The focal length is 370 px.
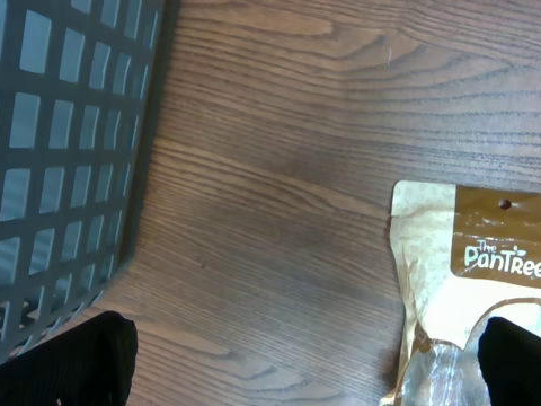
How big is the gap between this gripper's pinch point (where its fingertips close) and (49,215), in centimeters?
17.9

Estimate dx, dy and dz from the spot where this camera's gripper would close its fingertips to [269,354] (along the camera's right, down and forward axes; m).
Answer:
(-0.008, 0.098, 0.223)

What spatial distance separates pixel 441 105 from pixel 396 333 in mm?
180

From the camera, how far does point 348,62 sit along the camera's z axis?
10.79 inches

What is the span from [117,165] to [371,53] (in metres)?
0.20

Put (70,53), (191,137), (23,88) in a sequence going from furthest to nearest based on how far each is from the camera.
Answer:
(191,137)
(70,53)
(23,88)

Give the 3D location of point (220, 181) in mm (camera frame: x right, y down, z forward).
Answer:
(-41, -19, 314)

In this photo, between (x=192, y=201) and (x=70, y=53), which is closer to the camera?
(x=70, y=53)

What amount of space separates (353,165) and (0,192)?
0.708ft

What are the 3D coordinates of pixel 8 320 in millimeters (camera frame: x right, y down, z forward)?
(-140, 63, 208)

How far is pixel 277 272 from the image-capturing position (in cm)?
30.8

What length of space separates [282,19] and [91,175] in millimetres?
180

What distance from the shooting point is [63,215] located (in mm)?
227

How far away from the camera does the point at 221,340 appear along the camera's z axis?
0.33 meters

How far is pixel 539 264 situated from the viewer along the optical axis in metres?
0.23

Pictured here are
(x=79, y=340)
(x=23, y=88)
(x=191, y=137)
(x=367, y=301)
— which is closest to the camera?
(x=79, y=340)

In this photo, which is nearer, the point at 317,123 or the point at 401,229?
the point at 401,229

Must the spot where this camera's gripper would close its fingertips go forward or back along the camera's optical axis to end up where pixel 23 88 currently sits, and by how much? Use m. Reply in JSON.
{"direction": "forward", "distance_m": 0.081}

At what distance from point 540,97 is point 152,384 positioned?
15.96 inches

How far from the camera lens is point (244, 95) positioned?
300 millimetres

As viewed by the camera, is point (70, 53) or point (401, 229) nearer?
point (70, 53)

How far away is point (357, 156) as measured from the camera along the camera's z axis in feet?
0.92

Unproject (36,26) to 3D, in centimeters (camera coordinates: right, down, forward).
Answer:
(-10.5, -7.9, 17.3)

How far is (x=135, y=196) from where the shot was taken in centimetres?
33.2

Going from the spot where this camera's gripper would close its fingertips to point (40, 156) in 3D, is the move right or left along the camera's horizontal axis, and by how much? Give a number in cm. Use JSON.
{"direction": "left", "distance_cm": 12.5}

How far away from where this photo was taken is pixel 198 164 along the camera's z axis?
1.043ft

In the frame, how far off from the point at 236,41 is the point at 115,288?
9.72 inches
